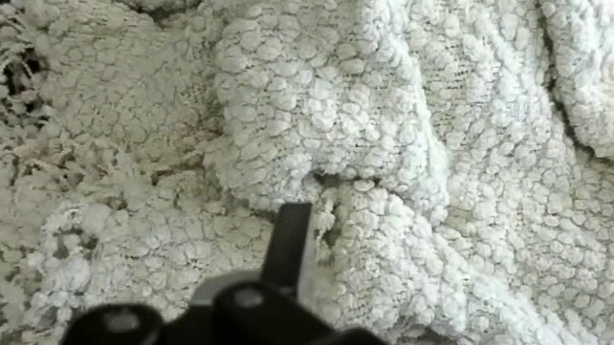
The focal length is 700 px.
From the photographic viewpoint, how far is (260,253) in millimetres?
380

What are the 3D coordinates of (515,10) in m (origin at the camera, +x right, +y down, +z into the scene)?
(0.125, -0.098, 0.409)

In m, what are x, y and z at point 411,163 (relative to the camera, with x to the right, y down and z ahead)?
(0.055, -0.005, 0.366)

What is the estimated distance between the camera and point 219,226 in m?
0.389

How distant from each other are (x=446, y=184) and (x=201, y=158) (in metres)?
0.154

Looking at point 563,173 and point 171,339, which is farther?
point 563,173

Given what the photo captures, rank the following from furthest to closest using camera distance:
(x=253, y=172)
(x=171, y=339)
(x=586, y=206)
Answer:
(x=586, y=206) > (x=253, y=172) > (x=171, y=339)

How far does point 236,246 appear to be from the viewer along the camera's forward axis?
382 mm

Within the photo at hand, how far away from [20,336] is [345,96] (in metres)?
0.218

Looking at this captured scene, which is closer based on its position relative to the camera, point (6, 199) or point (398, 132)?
point (398, 132)

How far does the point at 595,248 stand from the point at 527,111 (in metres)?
0.095

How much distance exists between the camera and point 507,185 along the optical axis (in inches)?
17.07

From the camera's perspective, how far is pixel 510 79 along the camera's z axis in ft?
1.324

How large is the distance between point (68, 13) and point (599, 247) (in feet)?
1.253

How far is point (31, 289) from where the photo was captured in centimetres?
38.4

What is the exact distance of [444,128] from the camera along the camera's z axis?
0.406 m

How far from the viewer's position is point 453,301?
0.351 m

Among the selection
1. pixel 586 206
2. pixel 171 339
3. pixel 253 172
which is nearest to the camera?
pixel 171 339

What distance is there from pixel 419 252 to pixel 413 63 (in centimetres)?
10.0

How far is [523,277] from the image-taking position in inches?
16.33

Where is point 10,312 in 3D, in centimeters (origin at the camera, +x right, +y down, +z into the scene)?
(-15.9, 7.6, 40.0)

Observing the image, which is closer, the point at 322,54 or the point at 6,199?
the point at 322,54

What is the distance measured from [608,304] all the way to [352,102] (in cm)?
21.2
